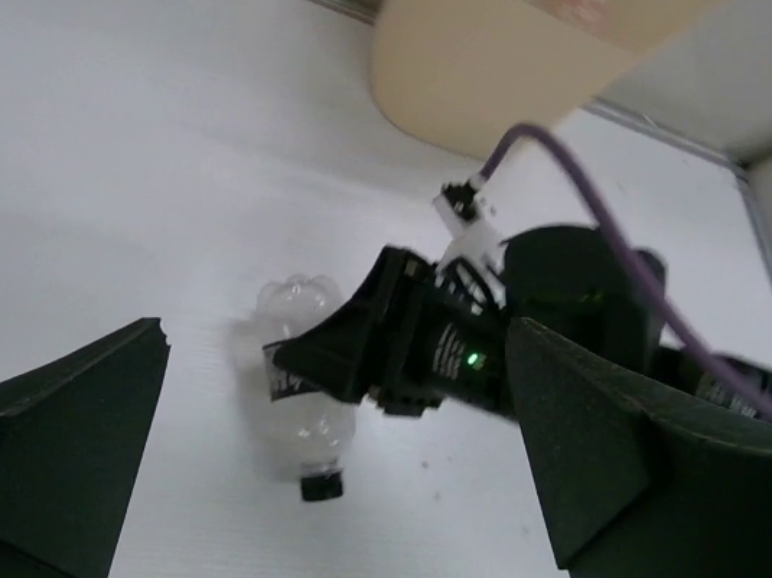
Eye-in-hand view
the bottle at column 309, row 428 sideways distance from gripper - Left: 28 mm.
fingers to the bottle at column 309, row 428 forward along the approach axis - 89 mm.
